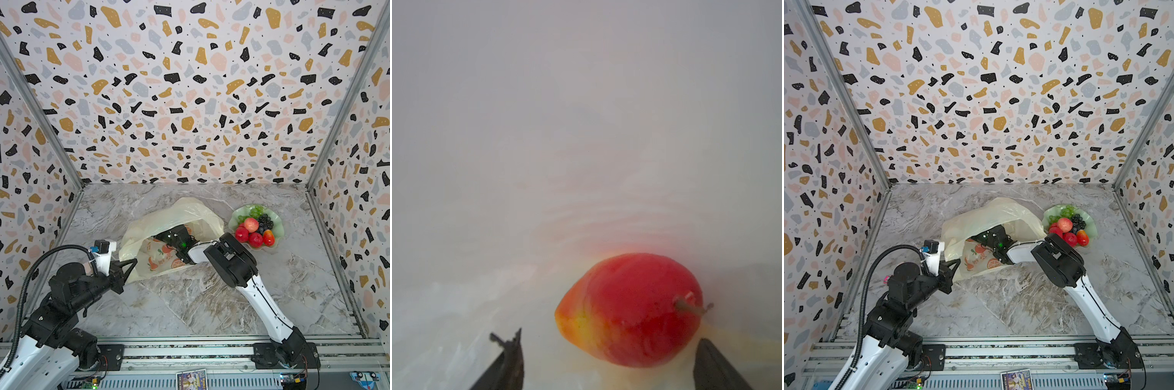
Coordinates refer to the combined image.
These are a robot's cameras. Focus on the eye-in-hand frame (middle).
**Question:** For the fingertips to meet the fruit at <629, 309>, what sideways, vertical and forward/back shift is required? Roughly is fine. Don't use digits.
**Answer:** Right eight millimetres, up six millimetres, forward fourteen millimetres.

